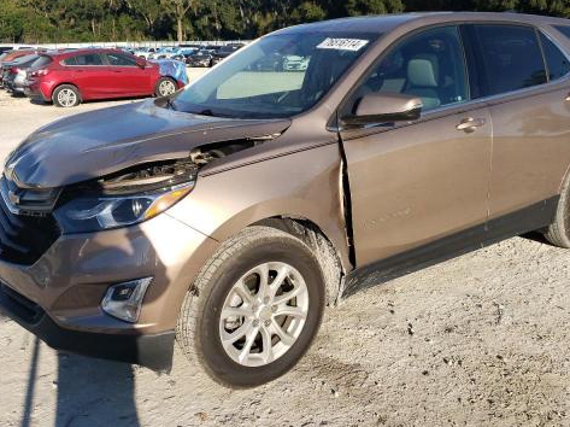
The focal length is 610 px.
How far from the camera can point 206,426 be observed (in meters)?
2.89

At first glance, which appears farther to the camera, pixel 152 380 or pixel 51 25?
pixel 51 25

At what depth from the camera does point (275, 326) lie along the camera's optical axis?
3.13 metres

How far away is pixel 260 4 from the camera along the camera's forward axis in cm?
7918

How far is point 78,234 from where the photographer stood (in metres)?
2.73

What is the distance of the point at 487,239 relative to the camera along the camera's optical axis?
399 cm

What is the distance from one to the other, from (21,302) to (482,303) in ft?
8.92

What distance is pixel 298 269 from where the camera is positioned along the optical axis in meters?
3.13

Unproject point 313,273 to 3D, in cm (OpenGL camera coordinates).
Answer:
(15, -31, -318)

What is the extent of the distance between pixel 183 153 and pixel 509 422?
195 cm

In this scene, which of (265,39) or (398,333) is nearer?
(398,333)

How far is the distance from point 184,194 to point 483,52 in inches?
91.3

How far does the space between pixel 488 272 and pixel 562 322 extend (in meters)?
0.83

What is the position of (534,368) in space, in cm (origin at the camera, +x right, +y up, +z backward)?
(131, -82, -320)

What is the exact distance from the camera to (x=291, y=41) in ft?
13.6

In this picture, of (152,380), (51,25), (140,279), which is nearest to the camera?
(140,279)

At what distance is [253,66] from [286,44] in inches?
10.7

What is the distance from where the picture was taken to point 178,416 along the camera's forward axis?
297 cm

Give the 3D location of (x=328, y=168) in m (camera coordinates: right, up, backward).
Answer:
(0.23, 0.23, -3.17)

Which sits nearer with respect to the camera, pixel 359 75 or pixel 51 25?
pixel 359 75

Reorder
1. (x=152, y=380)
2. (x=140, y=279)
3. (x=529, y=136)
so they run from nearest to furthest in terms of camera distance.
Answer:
(x=140, y=279), (x=152, y=380), (x=529, y=136)

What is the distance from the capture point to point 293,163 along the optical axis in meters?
3.08

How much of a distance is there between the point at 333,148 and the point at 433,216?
830mm
